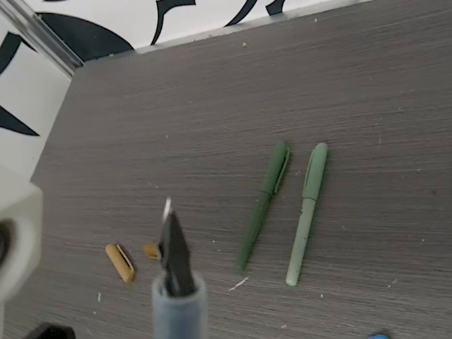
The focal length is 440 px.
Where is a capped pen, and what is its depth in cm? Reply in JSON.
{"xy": [263, 204], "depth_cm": 46.0}
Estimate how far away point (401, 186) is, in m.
0.397
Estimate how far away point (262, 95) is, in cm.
54.2
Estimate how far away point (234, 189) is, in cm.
50.0
